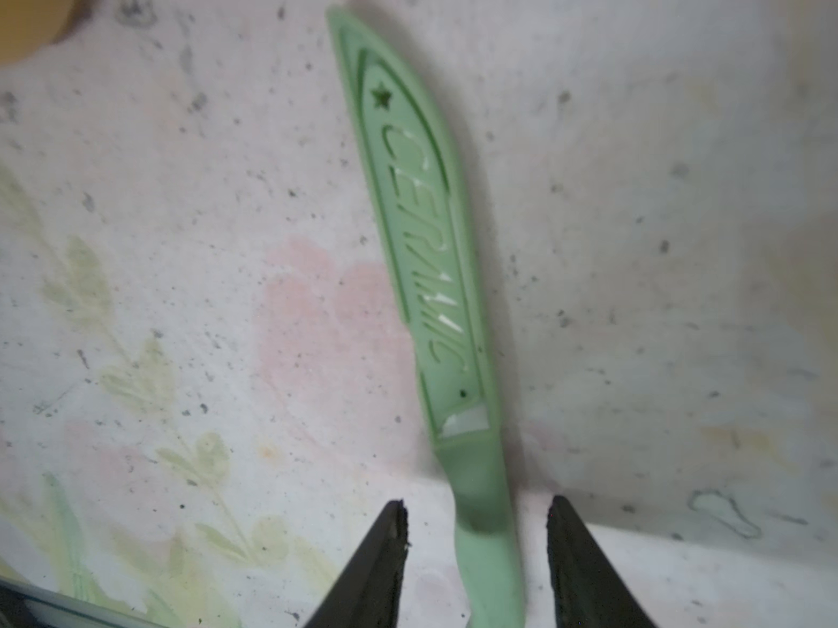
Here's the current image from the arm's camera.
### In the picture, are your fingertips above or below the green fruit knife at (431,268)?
below

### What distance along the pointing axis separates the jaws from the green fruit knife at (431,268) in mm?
8

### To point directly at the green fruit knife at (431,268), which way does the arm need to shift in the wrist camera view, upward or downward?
up

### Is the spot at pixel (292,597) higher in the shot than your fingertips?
no

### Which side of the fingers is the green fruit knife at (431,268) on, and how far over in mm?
left by 9

